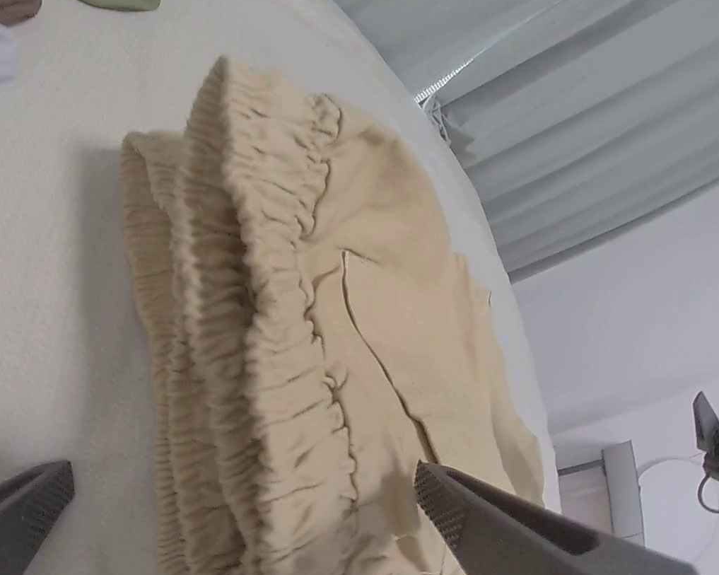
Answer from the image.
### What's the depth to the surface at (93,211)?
Approximately 0.088 meters

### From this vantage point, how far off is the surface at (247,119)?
Approximately 0.069 meters

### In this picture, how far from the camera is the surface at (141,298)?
Approximately 0.088 meters

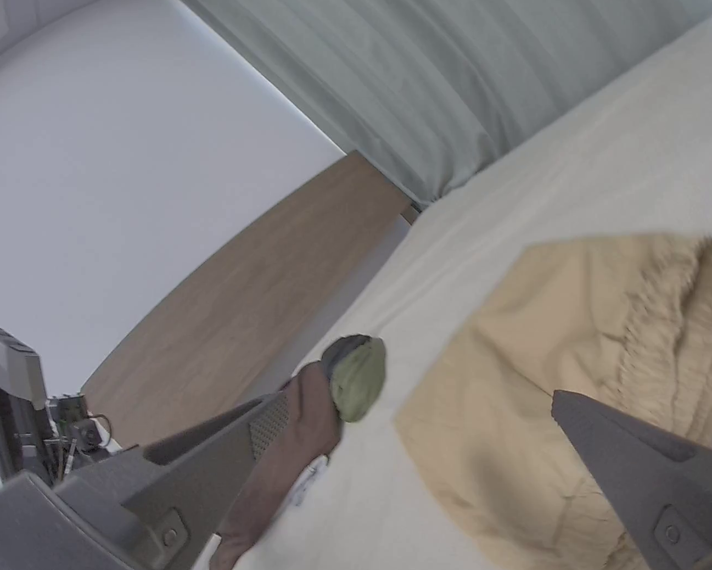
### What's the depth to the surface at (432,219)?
Approximately 1.026 meters

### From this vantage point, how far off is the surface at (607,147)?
Approximately 0.302 meters

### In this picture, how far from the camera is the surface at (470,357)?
Approximately 0.217 meters

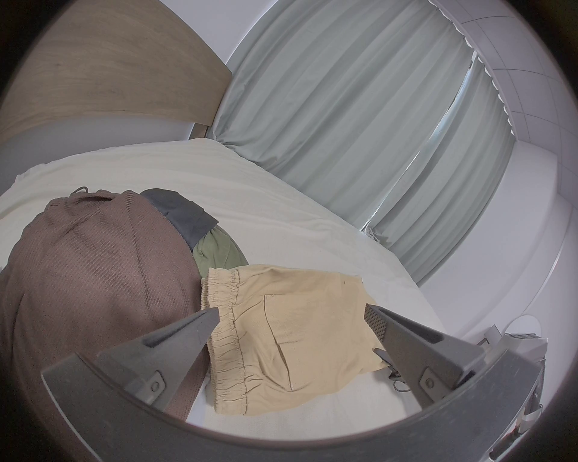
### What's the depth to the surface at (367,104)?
Approximately 0.808 meters

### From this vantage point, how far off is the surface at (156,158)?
Approximately 0.358 meters

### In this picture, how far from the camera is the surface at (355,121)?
Approximately 0.879 meters

